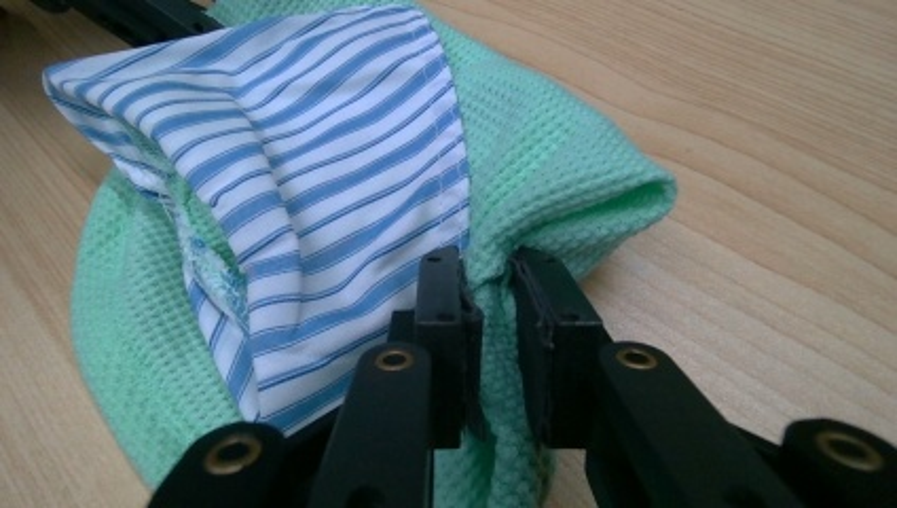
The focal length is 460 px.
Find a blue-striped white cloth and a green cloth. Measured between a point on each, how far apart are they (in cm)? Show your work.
Blue-striped white cloth: at (290, 111), depth ≈ 12.3 cm
Green cloth: at (568, 189), depth ≈ 9.1 cm
Offset in the image plane ≈ 7.1 cm
Depth offset = 12.3 − 9.1 = 3.2 cm
Total distance = √(offset in the image plane² + depth offset²) = √(7.1² + 3.2²) = 7.8 cm
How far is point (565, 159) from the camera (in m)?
0.095
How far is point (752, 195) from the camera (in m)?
0.127
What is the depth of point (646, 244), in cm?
12.1
